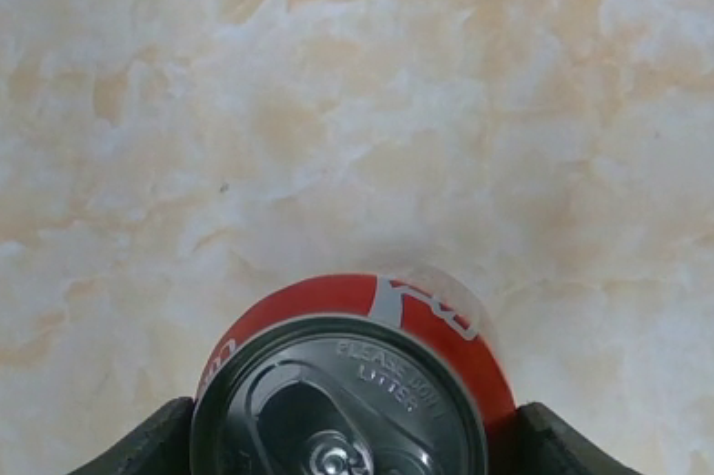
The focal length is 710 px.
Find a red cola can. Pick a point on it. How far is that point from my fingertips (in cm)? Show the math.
Where the fingertips would meet: at (359, 422), depth ~ 14.9 cm
Red cola can: at (356, 415), depth ~ 12.2 cm
Forward = object depth - fingertip depth = 12.2 - 14.9 = -2.7 cm
Right of the fingertips ~ -0.1 cm
Down from the fingertips ~ -0.5 cm
Total distance = sqrt(forward**2 + right**2 + down**2) = sqrt((-2.7)**2 + (-0.1)**2 + (-0.5)**2) = 2.7 cm
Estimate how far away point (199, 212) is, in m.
0.273
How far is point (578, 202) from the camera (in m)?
0.251
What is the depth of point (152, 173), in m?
0.276
